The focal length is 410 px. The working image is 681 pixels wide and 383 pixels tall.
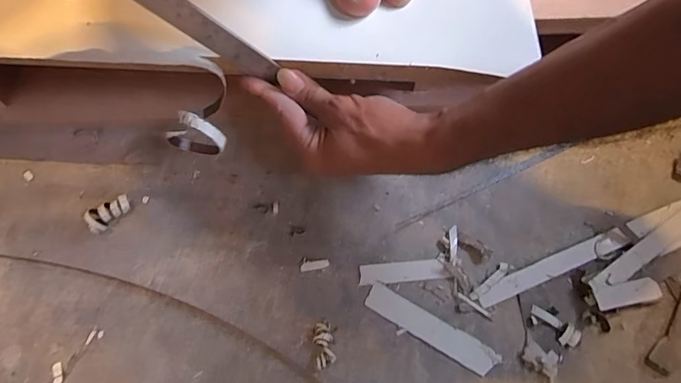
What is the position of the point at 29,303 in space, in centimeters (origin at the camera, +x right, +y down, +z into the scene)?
(-29.1, 10.5, 38.7)

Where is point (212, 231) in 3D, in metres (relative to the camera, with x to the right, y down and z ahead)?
(-0.129, 0.041, 0.416)

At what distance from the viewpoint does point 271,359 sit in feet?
1.206

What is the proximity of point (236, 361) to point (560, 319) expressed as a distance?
11.69 inches

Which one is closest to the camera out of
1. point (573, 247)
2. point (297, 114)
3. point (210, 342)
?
point (297, 114)

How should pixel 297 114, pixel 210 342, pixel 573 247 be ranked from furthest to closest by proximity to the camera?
1. pixel 573 247
2. pixel 210 342
3. pixel 297 114

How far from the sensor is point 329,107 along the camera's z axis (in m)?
0.322

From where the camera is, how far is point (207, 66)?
1.101 ft

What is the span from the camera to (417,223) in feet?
1.384

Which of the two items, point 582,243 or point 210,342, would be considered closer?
point 210,342

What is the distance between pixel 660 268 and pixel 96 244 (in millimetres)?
554

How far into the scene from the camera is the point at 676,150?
1.475 feet

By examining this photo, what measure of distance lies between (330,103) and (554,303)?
278mm

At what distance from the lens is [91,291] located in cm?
39.2

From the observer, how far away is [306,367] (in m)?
0.365

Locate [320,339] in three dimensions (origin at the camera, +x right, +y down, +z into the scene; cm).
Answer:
(-1.7, 13.1, 36.6)

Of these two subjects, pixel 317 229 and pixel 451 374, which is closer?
pixel 451 374

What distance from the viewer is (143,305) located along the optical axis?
0.388m

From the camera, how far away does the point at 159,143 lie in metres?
0.458

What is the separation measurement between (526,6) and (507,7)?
0.051 feet

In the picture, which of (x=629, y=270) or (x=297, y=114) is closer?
(x=297, y=114)

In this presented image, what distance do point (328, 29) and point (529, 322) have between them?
31.7cm

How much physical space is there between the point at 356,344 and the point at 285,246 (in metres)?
0.115
